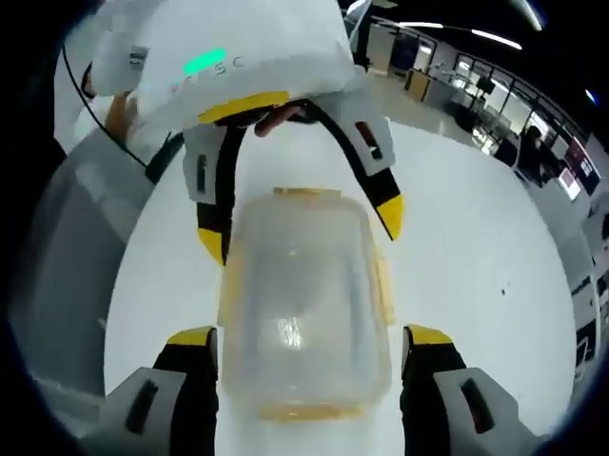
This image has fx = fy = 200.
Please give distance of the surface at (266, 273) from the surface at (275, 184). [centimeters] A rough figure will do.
14cm
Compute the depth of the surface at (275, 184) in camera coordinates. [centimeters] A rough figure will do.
29cm
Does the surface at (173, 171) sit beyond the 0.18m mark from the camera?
Yes
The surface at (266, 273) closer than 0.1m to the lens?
No
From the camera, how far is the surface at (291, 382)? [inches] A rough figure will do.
6in
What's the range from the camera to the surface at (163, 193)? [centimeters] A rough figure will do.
27cm
